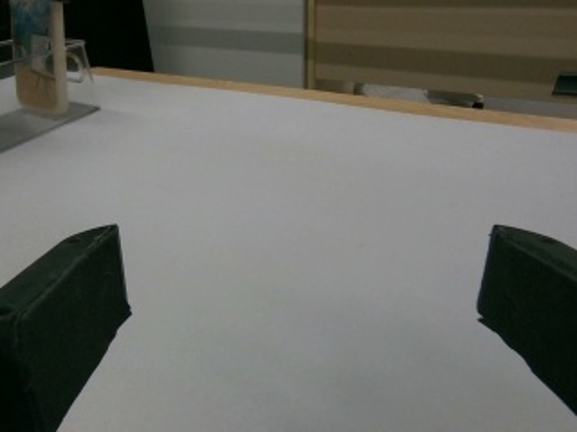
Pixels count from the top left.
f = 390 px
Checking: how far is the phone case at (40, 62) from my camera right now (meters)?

The phone case at (40, 62) sits about 0.374 metres away.

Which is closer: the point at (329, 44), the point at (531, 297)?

Closer: the point at (531, 297)

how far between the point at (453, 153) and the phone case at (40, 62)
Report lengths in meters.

That's roughly 0.398 metres.

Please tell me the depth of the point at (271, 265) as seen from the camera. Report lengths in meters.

0.225 metres or so.

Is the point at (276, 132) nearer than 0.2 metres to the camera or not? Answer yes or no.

no

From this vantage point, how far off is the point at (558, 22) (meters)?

1.148 metres from the camera.

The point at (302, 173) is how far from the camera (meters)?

Looks like 0.310 metres.

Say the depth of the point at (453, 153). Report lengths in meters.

Its depth is about 0.331 metres.

